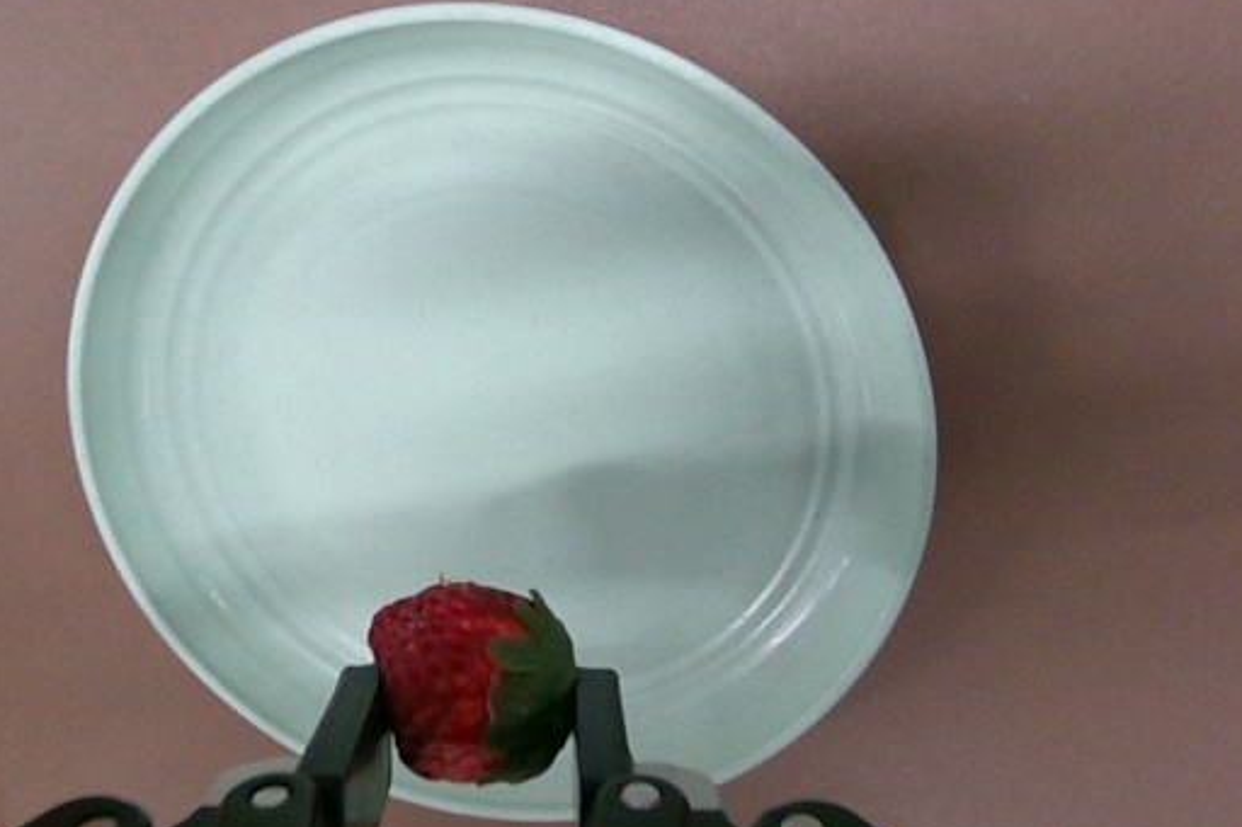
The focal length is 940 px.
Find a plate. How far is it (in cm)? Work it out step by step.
Pixel: (241, 260)
Edges: (68, 353), (934, 417)
Size in the image = √((934 − 68)² + (417 − 353)²) = 868 px
Actual size ≈ 19.0 cm
Depth = focal length × actual size ÷ size in the image = 940 × 19.0 ÷ 868 = 20.6 cm
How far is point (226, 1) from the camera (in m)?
0.211
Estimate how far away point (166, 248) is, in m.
0.217
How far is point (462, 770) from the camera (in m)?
0.147
